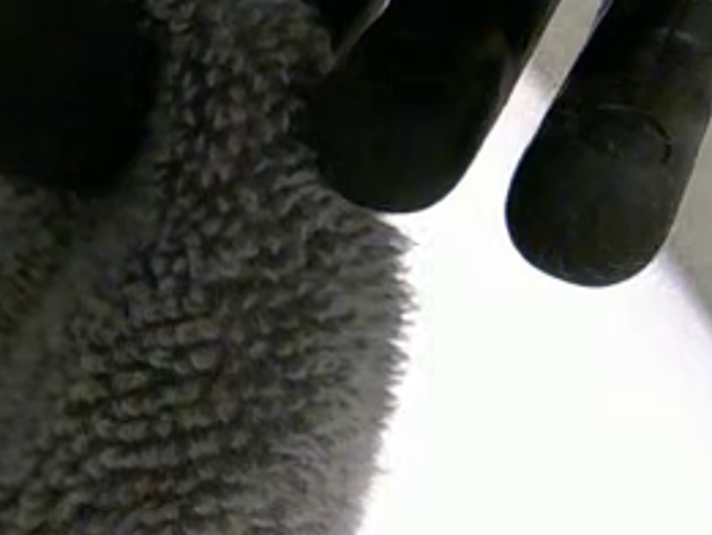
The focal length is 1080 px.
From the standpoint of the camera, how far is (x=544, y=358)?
0.47m

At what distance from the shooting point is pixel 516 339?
0.47m

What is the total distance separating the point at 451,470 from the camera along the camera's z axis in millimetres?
389

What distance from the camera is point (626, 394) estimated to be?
1.650 feet

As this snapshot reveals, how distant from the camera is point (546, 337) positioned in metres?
0.49

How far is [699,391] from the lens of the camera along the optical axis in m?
0.55

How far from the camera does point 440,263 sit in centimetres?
46.7

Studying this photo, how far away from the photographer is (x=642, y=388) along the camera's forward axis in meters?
0.52
